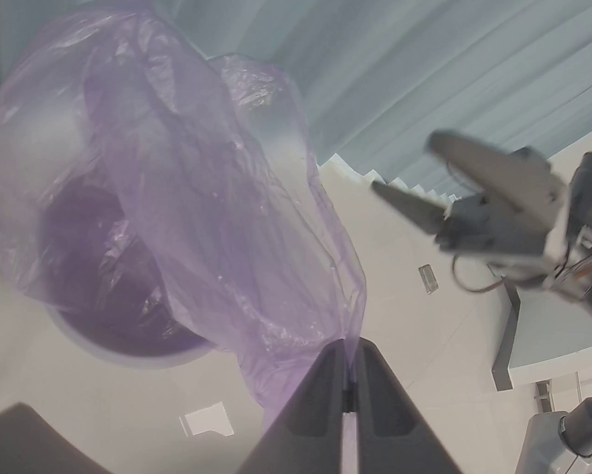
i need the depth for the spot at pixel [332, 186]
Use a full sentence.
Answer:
The camera sees the spot at pixel [332, 186] at a depth of 78 cm.
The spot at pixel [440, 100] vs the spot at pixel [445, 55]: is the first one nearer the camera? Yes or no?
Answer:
No.
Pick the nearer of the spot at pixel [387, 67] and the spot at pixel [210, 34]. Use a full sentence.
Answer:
Of the two, the spot at pixel [387, 67] and the spot at pixel [210, 34], the one nearest the camera is the spot at pixel [210, 34].
